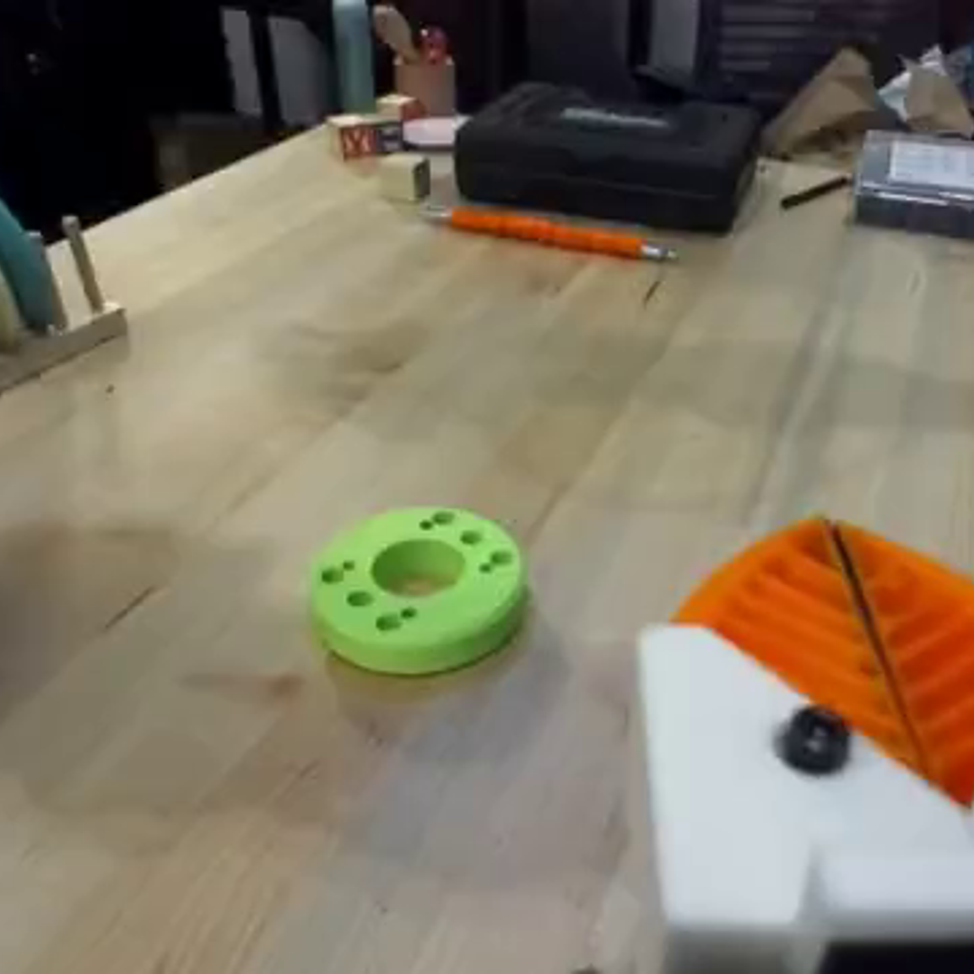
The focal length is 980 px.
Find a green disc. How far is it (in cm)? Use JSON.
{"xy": [420, 572], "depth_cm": 42.0}
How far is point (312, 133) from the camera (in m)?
0.95
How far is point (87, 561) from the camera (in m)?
0.43
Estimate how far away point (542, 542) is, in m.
0.45
